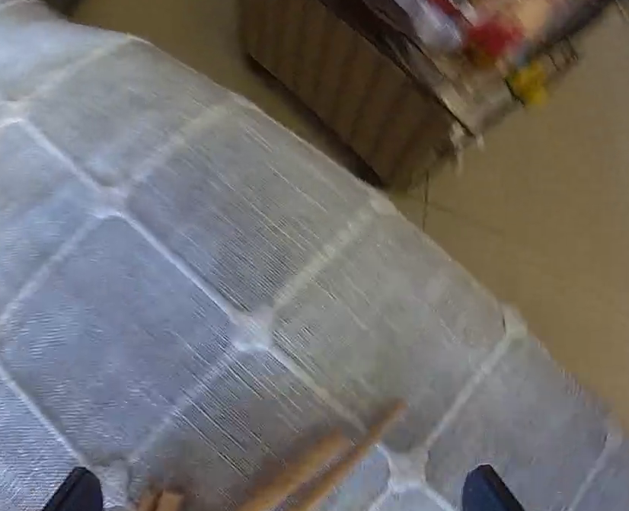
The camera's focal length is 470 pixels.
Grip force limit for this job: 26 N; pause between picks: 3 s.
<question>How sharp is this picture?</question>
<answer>It is rather blurry, with smearing that looks like motion blur.</answer>
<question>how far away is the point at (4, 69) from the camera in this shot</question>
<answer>Approximately 17.0 cm</answer>
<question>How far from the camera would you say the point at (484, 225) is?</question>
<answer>Approximately 57.4 cm</answer>
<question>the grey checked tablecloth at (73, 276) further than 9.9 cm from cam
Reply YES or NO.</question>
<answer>YES</answer>
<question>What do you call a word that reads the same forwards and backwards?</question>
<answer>It is called a palindrome.</answer>
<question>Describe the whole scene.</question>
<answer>A grey cloth with a pale criss-cross pattern covers most of the view, with some thin, light brown sticks near the bottom, between two dark gripper tips. Beyond the cloth is a tan floor, with a brown box-like piece at the top that has a colourful clutter of things on it.</answer>
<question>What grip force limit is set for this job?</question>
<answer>26 N</answer>
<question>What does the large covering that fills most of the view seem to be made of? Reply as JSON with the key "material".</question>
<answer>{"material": "fabric"}</answer>
